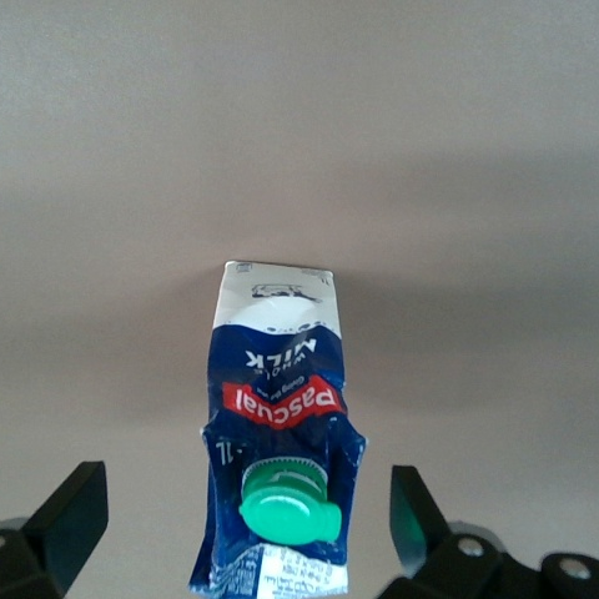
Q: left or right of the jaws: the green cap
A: right
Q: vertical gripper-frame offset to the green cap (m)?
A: down by 0.01 metres
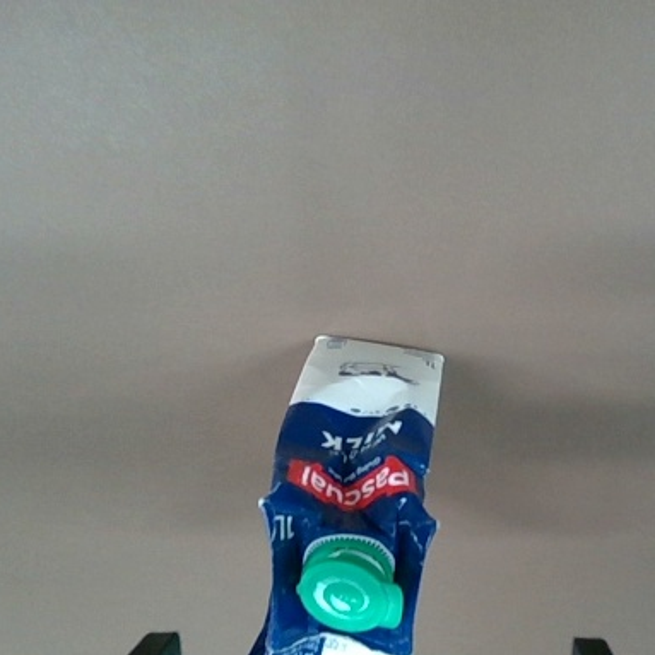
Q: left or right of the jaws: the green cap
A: left
